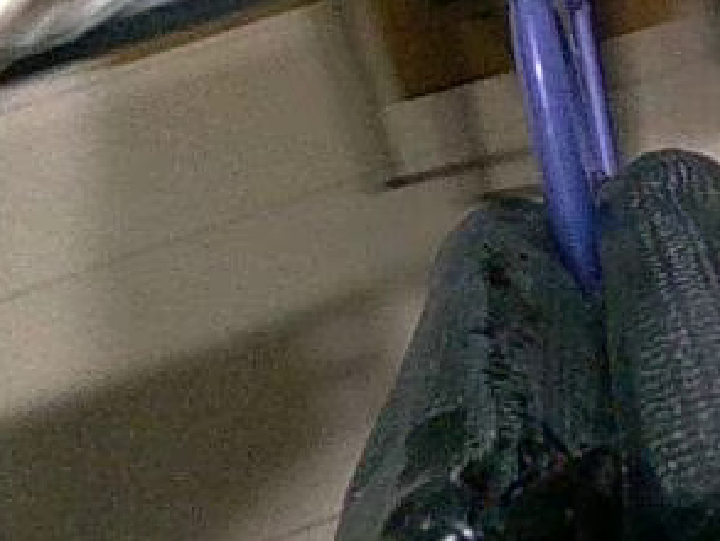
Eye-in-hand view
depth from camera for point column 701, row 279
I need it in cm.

about 6.8 centimeters

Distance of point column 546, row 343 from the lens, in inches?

about 2.7 inches

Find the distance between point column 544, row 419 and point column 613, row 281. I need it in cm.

about 1.7 centimeters

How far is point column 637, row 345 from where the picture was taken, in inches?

about 2.6 inches

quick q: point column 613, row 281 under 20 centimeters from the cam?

yes

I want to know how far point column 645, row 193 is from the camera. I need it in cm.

about 8.1 centimeters

